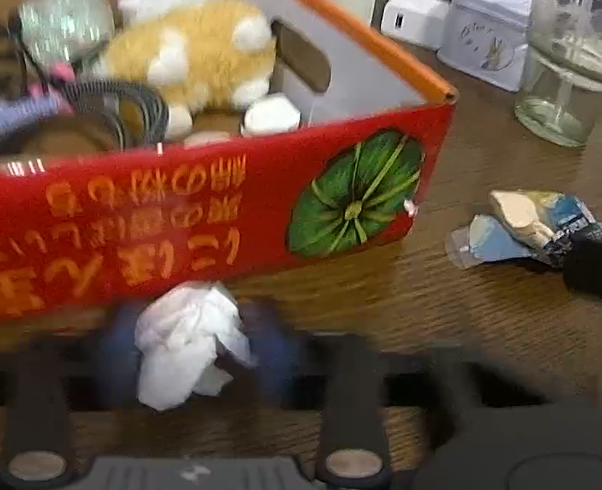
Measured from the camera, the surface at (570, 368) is 19.6 cm away.
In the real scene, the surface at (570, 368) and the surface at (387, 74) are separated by 14.2 cm, point to point.
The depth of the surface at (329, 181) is 17.8 cm.
